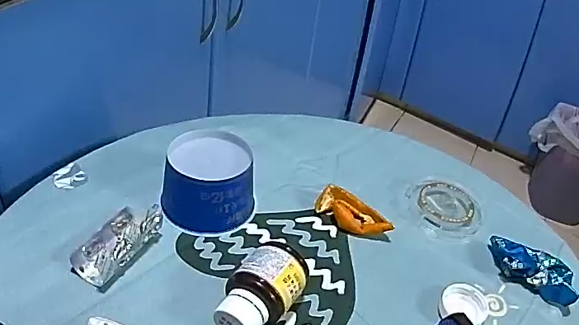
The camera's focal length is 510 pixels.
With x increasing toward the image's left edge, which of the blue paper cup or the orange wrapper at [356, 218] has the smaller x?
the orange wrapper
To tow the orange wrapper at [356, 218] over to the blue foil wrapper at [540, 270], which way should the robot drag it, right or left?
right
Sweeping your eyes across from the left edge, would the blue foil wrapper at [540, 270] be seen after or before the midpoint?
after
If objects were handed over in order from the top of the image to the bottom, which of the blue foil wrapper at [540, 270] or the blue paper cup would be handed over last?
the blue foil wrapper
